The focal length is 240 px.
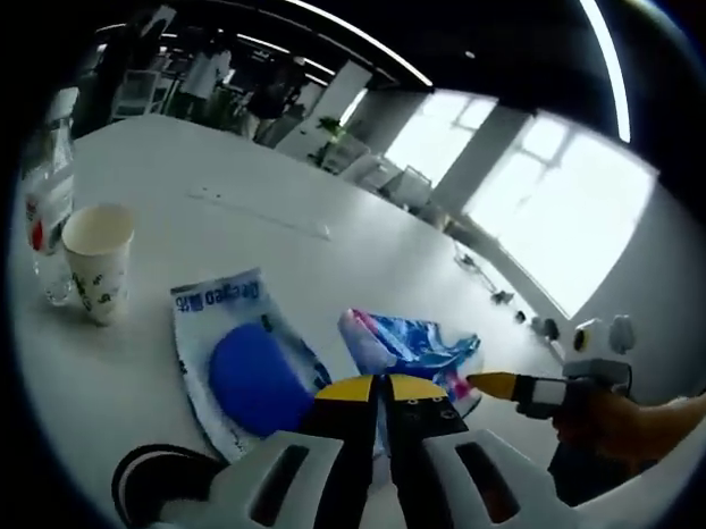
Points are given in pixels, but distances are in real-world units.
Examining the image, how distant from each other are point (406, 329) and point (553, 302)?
7.202 ft

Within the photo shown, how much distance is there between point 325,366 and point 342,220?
42.9 cm

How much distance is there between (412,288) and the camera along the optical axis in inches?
19.71

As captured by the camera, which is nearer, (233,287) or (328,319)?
(233,287)

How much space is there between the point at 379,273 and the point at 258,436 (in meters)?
0.381

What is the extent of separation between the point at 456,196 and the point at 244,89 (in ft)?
10.322

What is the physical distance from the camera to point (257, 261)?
1.006 ft

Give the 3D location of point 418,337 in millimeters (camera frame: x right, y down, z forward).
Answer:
(55, 63, 194)

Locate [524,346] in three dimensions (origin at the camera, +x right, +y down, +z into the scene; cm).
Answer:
(57.0, 27.3, 62.0)

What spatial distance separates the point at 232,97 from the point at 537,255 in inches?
159.85

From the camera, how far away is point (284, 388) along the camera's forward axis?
6.98 inches

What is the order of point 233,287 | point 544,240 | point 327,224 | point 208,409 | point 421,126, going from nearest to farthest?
point 208,409, point 233,287, point 327,224, point 544,240, point 421,126

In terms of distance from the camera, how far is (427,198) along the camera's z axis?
91.57 inches

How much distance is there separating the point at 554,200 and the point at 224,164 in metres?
2.661

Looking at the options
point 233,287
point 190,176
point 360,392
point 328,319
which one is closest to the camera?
point 360,392

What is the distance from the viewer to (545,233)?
1.782m

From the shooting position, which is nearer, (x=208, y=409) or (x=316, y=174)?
(x=208, y=409)

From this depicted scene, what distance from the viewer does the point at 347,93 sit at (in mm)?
4466

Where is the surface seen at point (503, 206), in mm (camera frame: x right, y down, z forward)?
(1625, -659, 2208)

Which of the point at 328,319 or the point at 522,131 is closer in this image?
the point at 328,319

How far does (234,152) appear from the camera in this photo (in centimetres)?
61.0

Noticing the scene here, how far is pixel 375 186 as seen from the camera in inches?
108.52

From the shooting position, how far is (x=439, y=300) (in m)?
0.530
